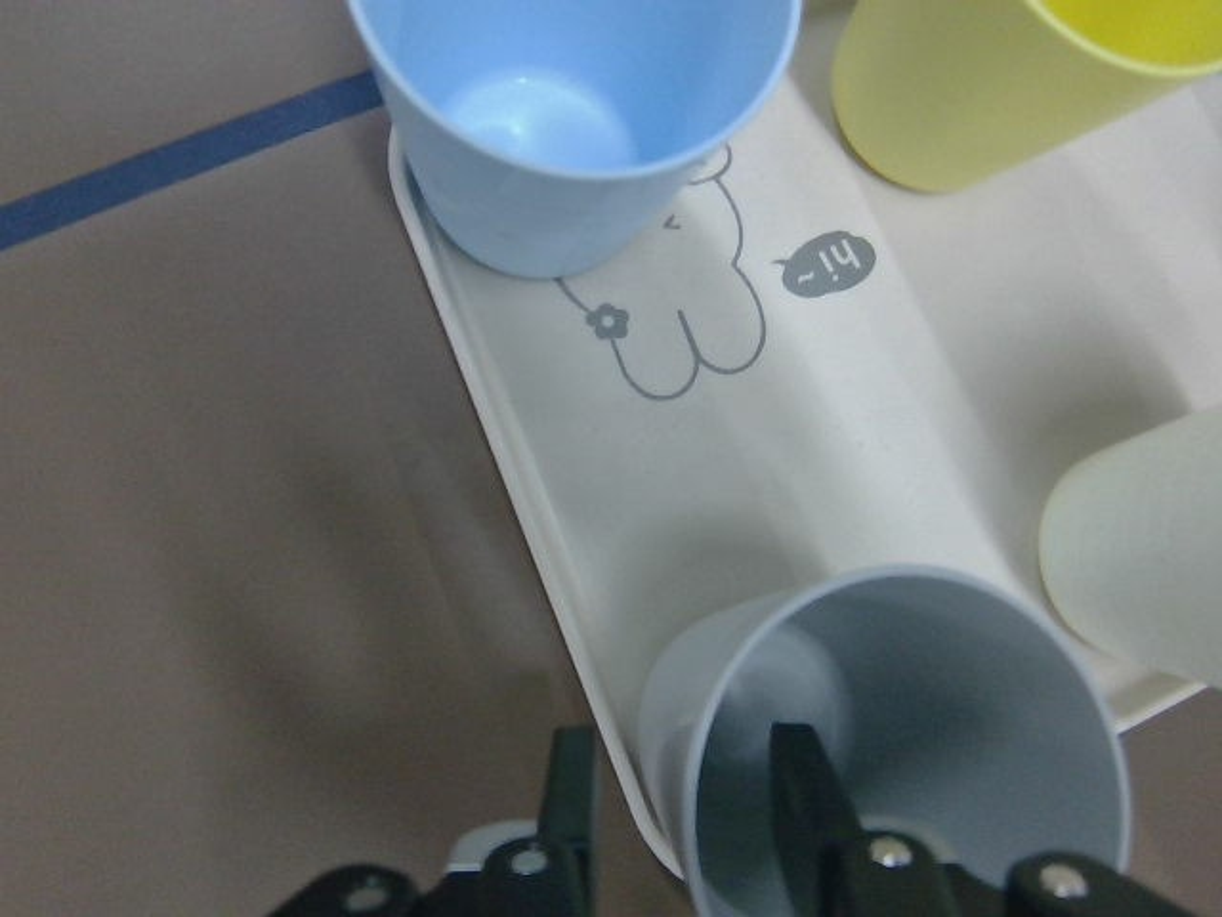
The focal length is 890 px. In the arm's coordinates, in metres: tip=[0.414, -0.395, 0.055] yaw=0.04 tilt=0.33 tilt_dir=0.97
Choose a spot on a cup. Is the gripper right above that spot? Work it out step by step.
Cup: at (951, 90)
Spot straight below the gripper: (652, 755)
Gap right in the picture ≈ 0.064 m
Gap up in the picture ≈ 0.140 m
Picture right, in the arm's axes = (cos(yaw), sin(yaw)) = (cos(0.04), sin(0.04)) = (0.999, 0.040)
Picture up, in the arm's axes = (-sin(yaw), cos(yaw)) = (-0.040, 0.999)
Move = gap right × picture right + gap up × picture up = 0.064 × (0.999, 0.040) + 0.140 × (-0.040, 0.999) = (0.058, 0.142) m
New position = tip + move = (0.414, -0.395) + (0.058, 0.142) = (0.472, -0.253) m
Distance to move = √(0.058² + 0.142²) = 0.153 m
Lined up (within 0.02 m)? 0.153 ≥ 0.02, so no
